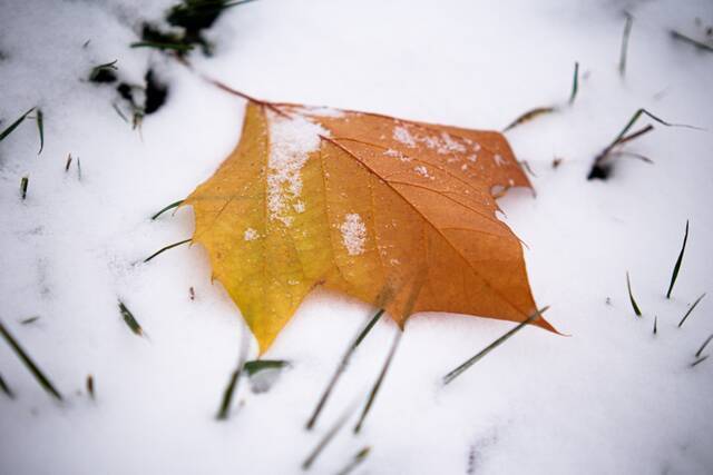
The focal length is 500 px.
Range to the green grass blade at (x=341, y=368)? No need to be exact. Approximately 6 inches
